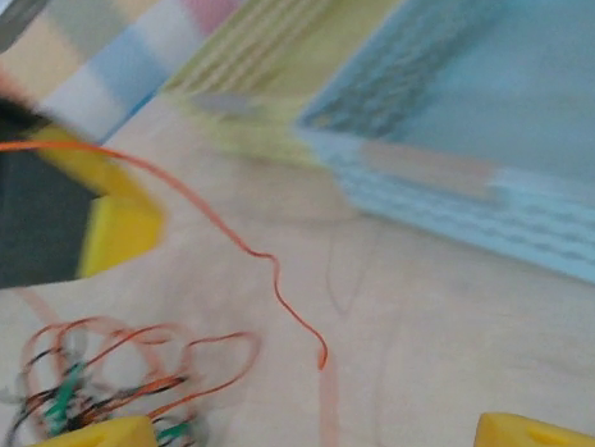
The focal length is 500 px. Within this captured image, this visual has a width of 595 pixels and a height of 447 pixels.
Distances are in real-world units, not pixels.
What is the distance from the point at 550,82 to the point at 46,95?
1.992 ft

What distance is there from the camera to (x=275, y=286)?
1.167ft

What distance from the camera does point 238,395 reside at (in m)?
0.308

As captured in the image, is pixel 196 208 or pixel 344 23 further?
pixel 344 23

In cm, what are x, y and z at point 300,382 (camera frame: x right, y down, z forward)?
(0.2, 9.4, 29.4)

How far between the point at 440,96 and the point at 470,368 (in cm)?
23.4

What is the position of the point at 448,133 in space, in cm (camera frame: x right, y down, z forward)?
(11.2, -6.6, 37.3)

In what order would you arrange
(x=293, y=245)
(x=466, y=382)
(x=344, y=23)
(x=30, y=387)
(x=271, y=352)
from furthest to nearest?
1. (x=344, y=23)
2. (x=30, y=387)
3. (x=293, y=245)
4. (x=271, y=352)
5. (x=466, y=382)

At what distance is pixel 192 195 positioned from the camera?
1.589 ft

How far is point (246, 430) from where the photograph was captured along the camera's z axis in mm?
288

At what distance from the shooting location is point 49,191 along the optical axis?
179mm

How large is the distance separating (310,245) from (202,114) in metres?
0.167

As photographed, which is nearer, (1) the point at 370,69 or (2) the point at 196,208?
(1) the point at 370,69

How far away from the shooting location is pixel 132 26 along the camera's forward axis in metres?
0.730

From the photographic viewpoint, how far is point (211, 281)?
0.392 meters

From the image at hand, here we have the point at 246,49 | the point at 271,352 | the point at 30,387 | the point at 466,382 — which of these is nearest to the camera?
the point at 466,382

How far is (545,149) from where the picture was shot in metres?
0.322

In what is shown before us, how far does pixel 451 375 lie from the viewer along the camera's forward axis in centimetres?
25.5

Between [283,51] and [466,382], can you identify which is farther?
[283,51]

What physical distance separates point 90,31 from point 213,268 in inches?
18.36

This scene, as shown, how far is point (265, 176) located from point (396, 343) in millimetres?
221

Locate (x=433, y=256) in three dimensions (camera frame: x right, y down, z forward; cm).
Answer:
(8.4, 2.1, 31.0)

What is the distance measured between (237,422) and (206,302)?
0.349 ft
